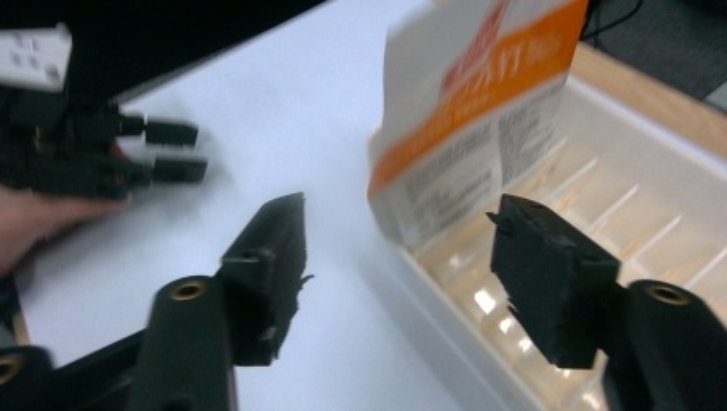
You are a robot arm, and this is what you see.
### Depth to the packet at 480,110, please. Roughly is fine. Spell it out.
eighteen centimetres

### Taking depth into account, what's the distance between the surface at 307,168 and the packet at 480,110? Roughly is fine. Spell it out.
nineteen centimetres

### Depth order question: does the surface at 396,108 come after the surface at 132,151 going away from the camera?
no

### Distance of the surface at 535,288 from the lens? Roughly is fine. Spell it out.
eight centimetres

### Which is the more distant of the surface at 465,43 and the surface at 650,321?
the surface at 465,43

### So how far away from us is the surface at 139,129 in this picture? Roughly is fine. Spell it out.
thirty-one centimetres

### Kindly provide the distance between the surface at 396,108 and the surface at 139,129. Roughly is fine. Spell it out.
twenty-six centimetres

